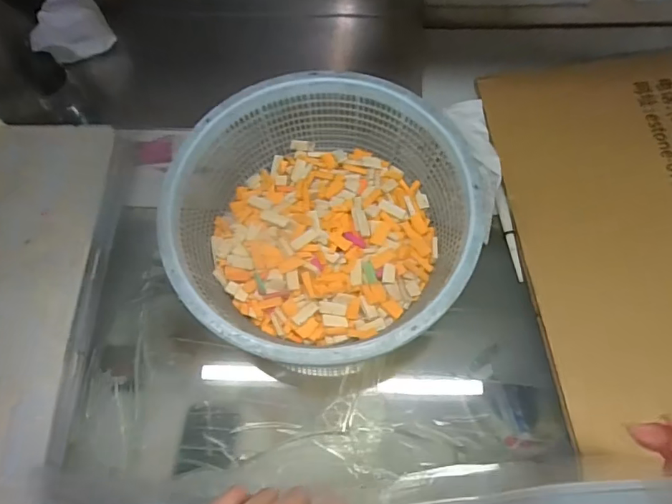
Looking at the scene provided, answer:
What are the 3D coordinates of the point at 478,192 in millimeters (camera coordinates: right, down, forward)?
(117, -48, 399)

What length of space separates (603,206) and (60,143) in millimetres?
546

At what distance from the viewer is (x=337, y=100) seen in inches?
18.10

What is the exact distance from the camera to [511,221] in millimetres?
483

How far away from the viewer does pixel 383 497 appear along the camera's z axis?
0.400 metres

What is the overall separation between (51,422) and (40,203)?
0.661 feet

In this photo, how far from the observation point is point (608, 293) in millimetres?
491

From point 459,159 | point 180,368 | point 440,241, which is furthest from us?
point 180,368

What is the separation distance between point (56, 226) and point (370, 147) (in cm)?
30.8

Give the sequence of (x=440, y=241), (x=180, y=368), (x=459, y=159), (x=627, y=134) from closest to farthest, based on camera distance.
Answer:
(x=459, y=159) → (x=440, y=241) → (x=627, y=134) → (x=180, y=368)

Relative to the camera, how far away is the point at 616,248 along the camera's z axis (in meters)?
0.490

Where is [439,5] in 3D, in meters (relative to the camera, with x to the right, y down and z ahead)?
(0.119, -0.283, 0.560)

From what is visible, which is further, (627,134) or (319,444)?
(627,134)

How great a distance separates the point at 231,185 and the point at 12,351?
0.777 feet

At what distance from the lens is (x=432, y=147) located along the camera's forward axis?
43.9 cm

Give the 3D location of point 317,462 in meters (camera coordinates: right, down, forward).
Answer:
(-0.016, 0.179, 0.417)

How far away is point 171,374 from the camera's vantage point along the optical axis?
1.970ft

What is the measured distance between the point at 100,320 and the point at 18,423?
0.364 feet

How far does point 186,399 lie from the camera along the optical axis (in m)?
0.618

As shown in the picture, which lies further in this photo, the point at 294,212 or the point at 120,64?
the point at 120,64

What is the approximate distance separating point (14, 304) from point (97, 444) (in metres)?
0.139

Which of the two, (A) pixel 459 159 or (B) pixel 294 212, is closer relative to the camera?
(A) pixel 459 159

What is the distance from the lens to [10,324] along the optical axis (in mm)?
404
